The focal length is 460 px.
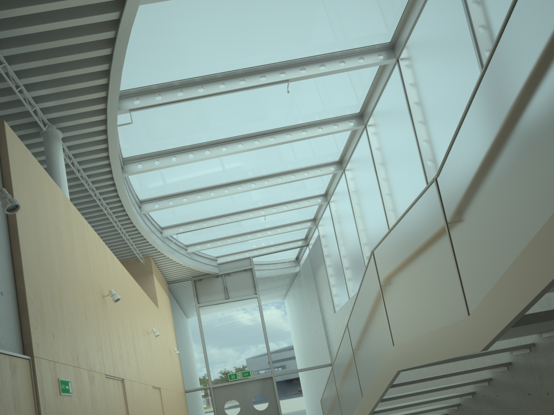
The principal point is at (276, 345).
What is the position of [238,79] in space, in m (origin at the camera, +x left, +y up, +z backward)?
(0.54, 3.78, -6.55)

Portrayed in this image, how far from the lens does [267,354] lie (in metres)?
14.6

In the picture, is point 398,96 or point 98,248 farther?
point 398,96

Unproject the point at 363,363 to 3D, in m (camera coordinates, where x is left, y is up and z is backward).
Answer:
(-1.08, -0.23, -5.74)

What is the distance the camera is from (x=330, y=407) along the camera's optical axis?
8306mm

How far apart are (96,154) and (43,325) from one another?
3858 mm

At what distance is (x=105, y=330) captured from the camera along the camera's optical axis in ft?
19.7

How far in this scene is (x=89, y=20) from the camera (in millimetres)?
4484

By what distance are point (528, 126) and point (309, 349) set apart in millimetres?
12594

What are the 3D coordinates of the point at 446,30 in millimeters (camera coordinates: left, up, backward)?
(-2016, 3742, -5463)

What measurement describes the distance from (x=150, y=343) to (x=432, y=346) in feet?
22.3

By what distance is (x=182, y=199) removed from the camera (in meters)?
9.78

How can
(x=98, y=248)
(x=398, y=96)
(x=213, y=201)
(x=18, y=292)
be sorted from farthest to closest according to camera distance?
(x=213, y=201) → (x=398, y=96) → (x=98, y=248) → (x=18, y=292)

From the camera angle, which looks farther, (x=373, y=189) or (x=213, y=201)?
(x=213, y=201)

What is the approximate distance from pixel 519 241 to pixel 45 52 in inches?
199

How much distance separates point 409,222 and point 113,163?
5143mm

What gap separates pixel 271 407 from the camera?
1447 centimetres

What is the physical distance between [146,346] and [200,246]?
17.1ft

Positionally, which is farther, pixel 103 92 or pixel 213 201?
pixel 213 201

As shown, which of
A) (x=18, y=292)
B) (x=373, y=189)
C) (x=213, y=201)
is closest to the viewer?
(x=18, y=292)

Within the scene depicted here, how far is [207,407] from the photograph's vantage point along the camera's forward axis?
1427 cm

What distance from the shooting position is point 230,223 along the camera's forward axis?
38.1ft

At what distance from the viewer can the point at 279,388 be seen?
14.5 metres
